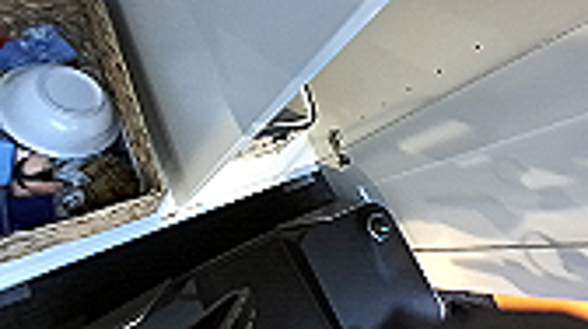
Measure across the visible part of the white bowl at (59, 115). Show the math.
Real size ≈ 14.9 cm
Opposite edges: (59, 68), (59, 155)
Apparent size = 155 - 68 = 87 px
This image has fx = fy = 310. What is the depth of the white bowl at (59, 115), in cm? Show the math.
Depth = focal length · real size / apparent size = 310 · 14.9 / 87 = 53.1 cm
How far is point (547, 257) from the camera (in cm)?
50.6
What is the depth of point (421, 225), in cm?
69.0
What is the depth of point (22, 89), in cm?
50.2
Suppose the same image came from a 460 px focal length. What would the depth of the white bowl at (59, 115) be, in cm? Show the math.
Depth = focal length · real size / apparent size = 460 · 14.9 / 87 = 78.8 cm
